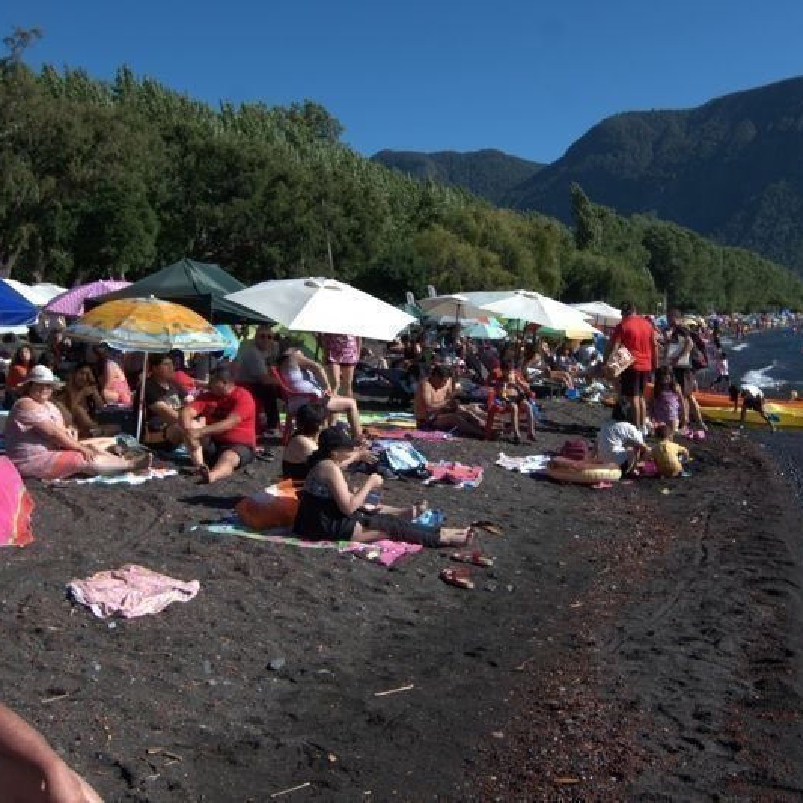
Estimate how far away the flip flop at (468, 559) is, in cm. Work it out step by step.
Endpoints: (449, 554), (493, 562)
Actual size ≈ 36.7 cm
Size in the image = √((493 - 449)² + (562 - 554)²) = 45 px
Focal length ≈ 980 px
Distance from the camera = focal length × actual size / size in the image = 980 × 36.7 / 45 = 799.2 cm
